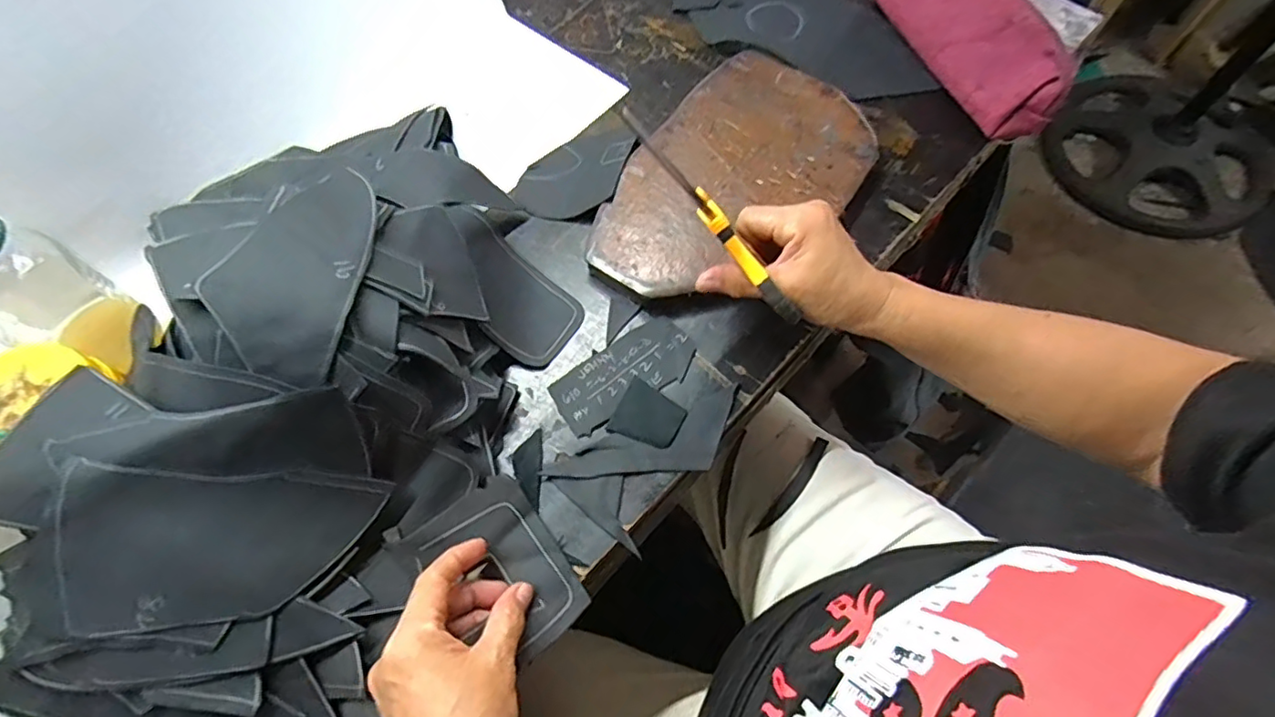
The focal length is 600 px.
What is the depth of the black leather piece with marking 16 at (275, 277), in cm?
36.7
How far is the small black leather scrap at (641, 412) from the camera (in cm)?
43.4
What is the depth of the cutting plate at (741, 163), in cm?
50.5
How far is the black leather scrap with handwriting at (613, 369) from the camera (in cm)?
45.2
